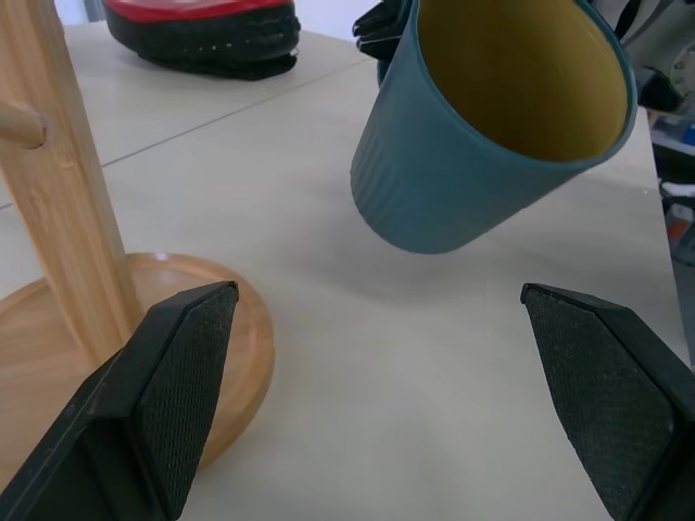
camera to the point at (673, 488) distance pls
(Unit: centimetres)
6.1

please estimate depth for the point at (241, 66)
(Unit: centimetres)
47.5

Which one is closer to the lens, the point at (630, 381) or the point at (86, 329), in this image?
point at (630, 381)

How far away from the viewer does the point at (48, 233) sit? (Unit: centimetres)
12.9

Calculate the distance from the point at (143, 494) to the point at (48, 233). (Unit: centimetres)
10.1

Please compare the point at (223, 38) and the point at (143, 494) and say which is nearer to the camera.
point at (143, 494)

